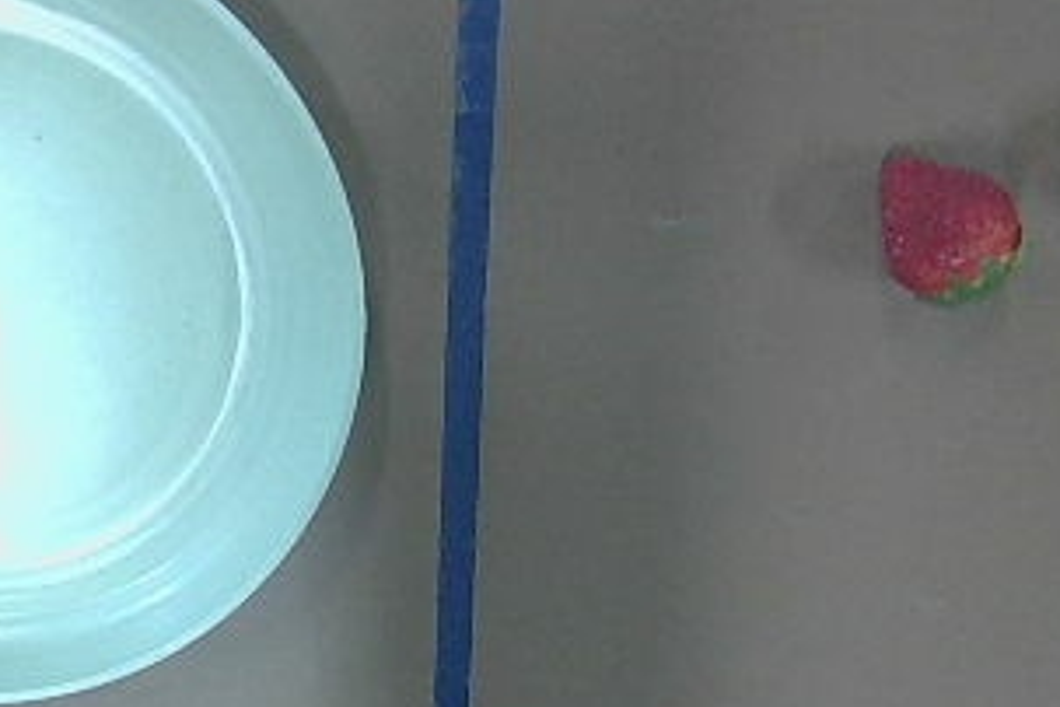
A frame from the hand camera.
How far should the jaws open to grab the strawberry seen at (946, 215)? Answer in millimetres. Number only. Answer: 33
